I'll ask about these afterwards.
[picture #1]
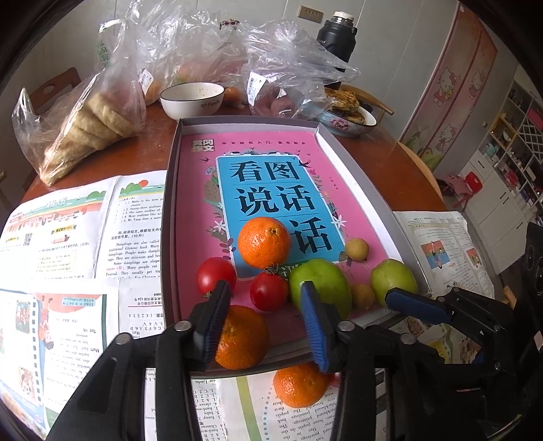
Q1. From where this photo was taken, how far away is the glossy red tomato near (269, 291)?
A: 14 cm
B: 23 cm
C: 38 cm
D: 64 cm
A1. A: 14 cm

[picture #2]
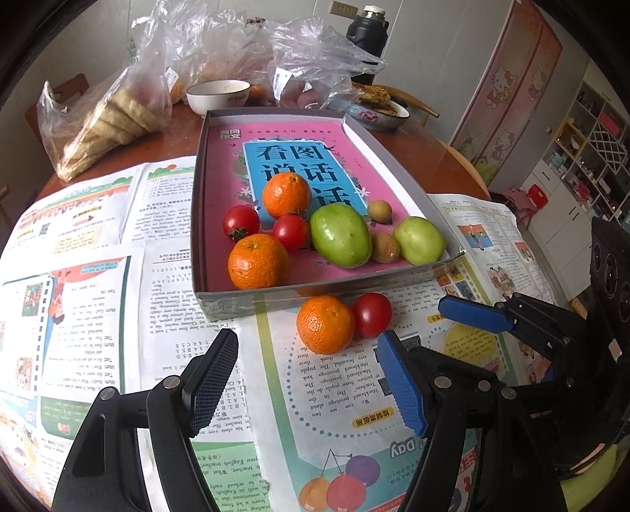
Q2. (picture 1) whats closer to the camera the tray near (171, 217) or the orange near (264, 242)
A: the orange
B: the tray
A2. A: the orange

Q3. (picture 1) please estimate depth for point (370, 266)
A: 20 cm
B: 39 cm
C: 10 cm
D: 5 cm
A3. A: 20 cm

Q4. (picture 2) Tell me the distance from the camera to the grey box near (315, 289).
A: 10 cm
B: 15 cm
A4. B: 15 cm

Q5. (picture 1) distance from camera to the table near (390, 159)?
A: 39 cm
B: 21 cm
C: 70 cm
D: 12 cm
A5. A: 39 cm

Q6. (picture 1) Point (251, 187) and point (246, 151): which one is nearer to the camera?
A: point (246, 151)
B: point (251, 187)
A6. B: point (251, 187)

